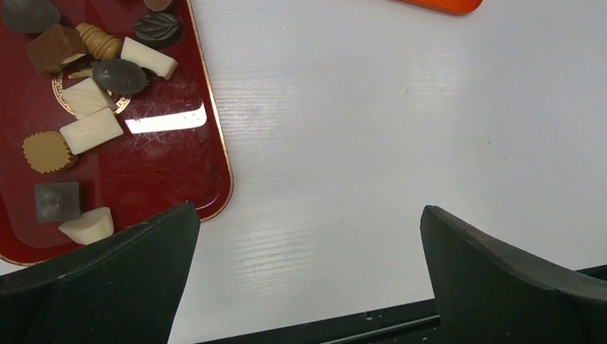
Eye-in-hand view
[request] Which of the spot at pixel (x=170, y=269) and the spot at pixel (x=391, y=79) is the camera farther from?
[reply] The spot at pixel (x=391, y=79)
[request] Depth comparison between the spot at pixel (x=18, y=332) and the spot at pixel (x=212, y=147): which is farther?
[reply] The spot at pixel (x=212, y=147)
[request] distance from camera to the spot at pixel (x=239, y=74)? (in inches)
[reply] Approximately 12.3 inches
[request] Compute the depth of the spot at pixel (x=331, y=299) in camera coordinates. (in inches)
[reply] Approximately 13.1 inches
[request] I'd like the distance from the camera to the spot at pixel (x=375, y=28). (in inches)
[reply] Approximately 13.2 inches
